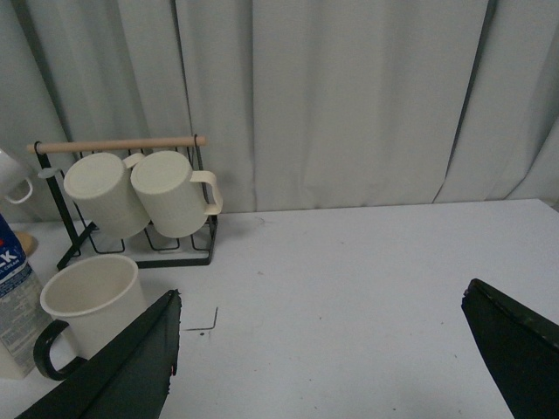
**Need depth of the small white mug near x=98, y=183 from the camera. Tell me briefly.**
It's about 41.4 centimetres away.

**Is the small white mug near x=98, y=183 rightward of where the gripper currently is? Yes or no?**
no

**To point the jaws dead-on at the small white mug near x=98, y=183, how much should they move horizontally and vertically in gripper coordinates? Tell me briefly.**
It's 22.7 centimetres to the left and 10.7 centimetres down.

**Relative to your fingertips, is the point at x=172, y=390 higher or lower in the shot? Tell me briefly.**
In the shot, the point at x=172, y=390 appears lower than the fingertips.

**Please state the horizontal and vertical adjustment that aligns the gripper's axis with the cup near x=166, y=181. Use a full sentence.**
Move the gripper 14.6 centimetres to the left and 10.6 centimetres down.

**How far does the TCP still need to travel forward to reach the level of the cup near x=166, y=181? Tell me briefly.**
Roughly 30.6 centimetres ahead of the tips.

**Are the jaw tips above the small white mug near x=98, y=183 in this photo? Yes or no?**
No.

